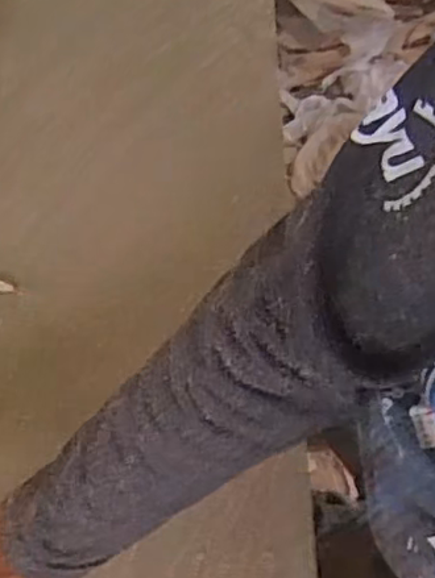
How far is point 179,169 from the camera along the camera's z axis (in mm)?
692

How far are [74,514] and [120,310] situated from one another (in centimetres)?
21.4

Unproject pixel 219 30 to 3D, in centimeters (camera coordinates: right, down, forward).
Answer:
(0.2, -24.6, 73.6)

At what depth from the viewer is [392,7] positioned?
1618 millimetres

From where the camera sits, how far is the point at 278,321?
0.39 metres

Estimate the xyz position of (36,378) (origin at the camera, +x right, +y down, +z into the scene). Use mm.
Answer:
(-144, 71, 611)

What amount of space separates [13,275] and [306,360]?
0.33 meters

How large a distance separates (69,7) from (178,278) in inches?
11.91

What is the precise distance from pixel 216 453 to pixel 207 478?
0.02m

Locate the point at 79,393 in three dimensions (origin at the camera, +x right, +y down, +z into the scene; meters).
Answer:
(-0.109, 0.082, 0.614)

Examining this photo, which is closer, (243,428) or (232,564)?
(243,428)

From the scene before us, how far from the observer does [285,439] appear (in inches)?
17.35

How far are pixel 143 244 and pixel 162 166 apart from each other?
77 mm

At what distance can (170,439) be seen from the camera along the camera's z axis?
17.12 inches

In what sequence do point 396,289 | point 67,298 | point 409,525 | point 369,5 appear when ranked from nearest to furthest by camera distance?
point 396,289
point 409,525
point 67,298
point 369,5

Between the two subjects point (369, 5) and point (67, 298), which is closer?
point (67, 298)

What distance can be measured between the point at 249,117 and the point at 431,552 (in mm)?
384

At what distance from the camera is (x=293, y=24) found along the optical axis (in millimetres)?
1586

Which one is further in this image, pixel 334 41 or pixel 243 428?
pixel 334 41

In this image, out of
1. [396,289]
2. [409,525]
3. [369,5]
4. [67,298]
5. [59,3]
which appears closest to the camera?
[396,289]

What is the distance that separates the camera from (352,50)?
166.3 cm

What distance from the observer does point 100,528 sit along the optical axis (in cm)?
47.2

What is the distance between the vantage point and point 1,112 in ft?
2.28
